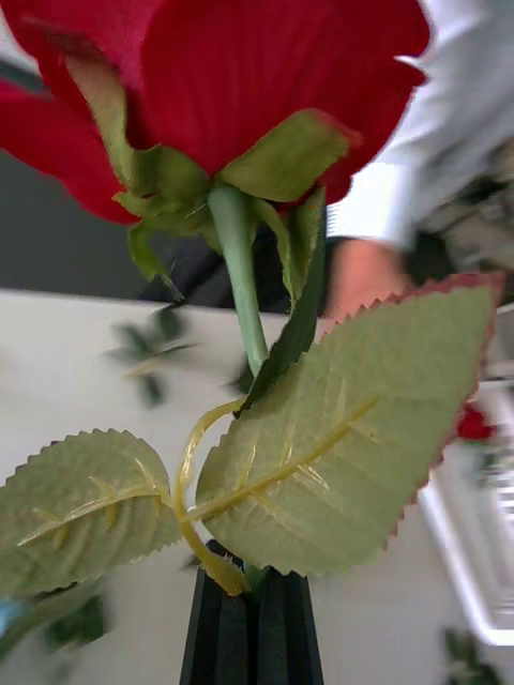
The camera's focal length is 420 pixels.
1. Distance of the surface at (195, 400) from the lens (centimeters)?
Approximately 53.2 centimeters.
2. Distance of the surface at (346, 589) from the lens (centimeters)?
Approximately 53.0 centimeters.
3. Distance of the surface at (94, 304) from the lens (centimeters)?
Approximately 51.3 centimeters.
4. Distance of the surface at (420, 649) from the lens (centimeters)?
Approximately 55.5 centimeters.
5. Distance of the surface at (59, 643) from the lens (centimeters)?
Approximately 33.2 centimeters.
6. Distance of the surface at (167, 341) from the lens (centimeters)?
Approximately 54.3 centimeters.
